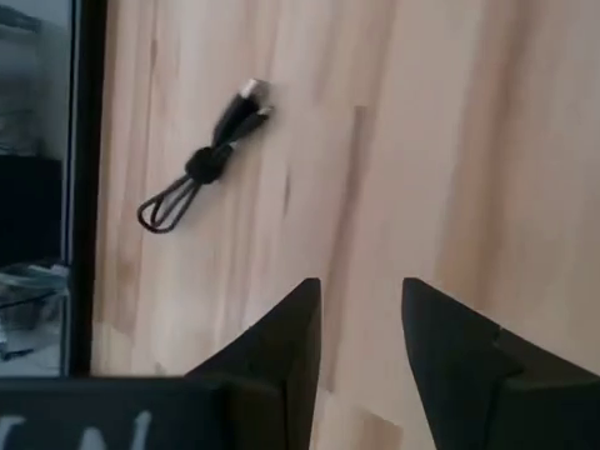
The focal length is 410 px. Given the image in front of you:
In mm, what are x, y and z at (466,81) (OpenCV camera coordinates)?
(75, -64, 177)

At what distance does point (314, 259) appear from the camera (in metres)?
0.23

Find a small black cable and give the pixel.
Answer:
(201, 164)

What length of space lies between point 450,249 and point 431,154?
4.6cm

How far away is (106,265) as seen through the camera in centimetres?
35.6

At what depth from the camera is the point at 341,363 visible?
0.727 feet

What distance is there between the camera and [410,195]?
19.5 cm

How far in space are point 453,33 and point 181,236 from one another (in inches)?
8.49

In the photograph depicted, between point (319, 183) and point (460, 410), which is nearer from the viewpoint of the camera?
point (460, 410)

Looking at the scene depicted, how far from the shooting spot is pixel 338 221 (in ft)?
0.72

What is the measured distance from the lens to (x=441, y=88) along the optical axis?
0.18 metres

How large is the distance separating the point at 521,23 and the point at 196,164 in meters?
0.19

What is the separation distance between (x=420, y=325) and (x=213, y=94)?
229 mm

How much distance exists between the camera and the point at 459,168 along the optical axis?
0.18m

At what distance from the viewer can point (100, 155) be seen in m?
0.35

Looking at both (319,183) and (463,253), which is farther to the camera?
(319,183)

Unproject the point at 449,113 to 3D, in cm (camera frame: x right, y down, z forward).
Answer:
(6.9, -5.2, 18.2)

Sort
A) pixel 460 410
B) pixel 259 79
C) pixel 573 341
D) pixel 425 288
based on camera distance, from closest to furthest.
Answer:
pixel 460 410
pixel 425 288
pixel 573 341
pixel 259 79
